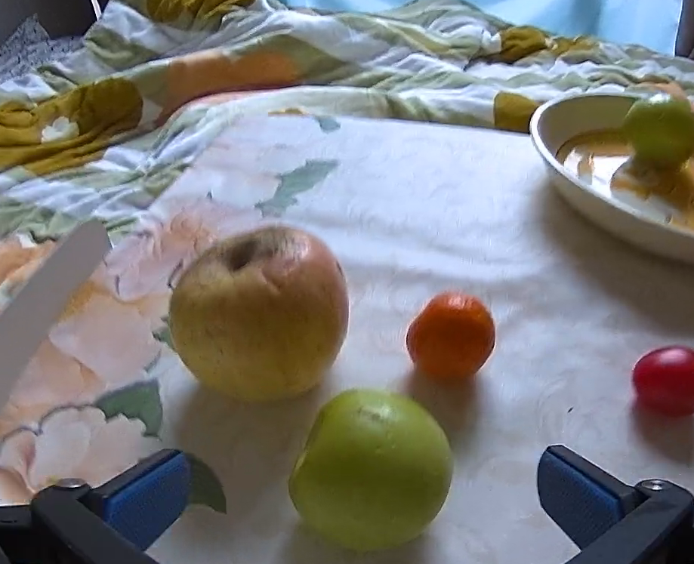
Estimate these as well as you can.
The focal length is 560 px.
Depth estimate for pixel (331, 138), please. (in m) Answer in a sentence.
The camera is separated from pixel (331, 138) by 0.404 m.
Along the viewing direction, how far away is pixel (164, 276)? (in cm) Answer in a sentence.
In this image, the depth of pixel (164, 276) is roughly 29.2 cm.
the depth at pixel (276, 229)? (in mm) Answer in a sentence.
Pixel (276, 229) lies at roughly 220 mm from the camera.
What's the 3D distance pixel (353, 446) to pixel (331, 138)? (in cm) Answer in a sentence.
Measured point to point, pixel (353, 446) and pixel (331, 138) are 29.4 cm apart.
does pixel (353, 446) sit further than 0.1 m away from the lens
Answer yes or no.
Yes
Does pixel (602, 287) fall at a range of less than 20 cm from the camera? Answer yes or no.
No
